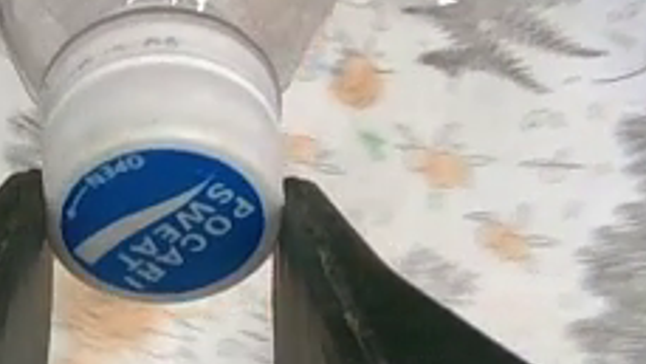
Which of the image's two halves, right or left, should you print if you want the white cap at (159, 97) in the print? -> Left.
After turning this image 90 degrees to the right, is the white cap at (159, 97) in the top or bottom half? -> Top.
